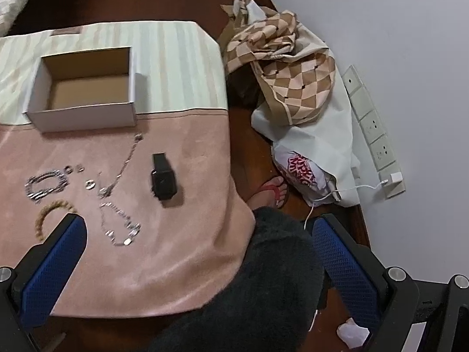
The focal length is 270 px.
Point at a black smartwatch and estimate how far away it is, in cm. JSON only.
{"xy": [163, 184], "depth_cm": 36.1}
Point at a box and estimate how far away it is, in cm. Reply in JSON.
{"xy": [83, 89], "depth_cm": 46.4}
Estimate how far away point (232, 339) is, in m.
0.25
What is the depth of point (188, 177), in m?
0.41
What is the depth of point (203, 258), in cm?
35.3
